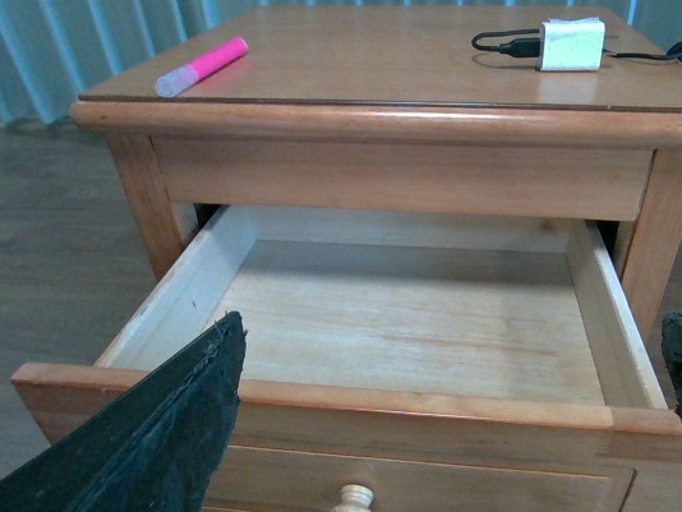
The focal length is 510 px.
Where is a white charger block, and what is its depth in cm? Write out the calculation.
Location: (571, 42)
Opposite edges: (542, 44), (602, 44)
Apparent size = 602 - 542 = 60 px
Physical size ≈ 4.6 cm
Distance from the camera = focal length · physical size / apparent size = 510 · 4.6 / 60 = 39.1 cm
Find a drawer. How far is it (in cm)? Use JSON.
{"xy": [460, 358], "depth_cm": 41.3}
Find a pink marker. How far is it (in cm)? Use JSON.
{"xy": [207, 64], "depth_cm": 40.3}
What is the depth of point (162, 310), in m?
0.376
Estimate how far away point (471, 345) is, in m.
0.425
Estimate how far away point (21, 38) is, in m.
1.387
